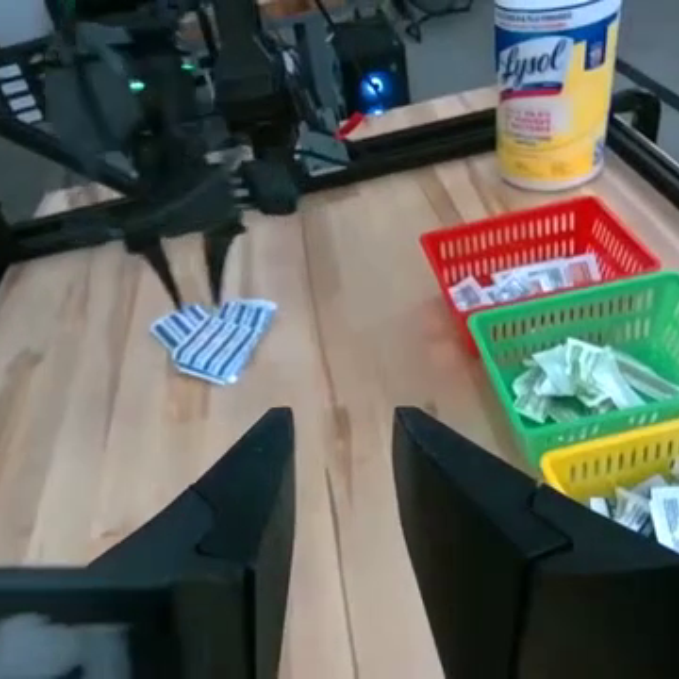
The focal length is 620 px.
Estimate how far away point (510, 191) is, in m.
0.650
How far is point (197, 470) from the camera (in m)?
0.461
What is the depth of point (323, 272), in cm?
61.6
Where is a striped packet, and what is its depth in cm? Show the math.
Pixel: (174, 329)
Endpoints: (160, 341), (197, 304)
Span in the image = √((197 − 160)² + (341 − 304)²) = 52 px
Physical span ≈ 5.3 cm
Distance = focal length × physical span ÷ span in the image = 620 × 5.3 ÷ 52 = 63.2 cm
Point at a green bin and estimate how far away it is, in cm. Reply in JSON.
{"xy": [644, 314], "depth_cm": 44.2}
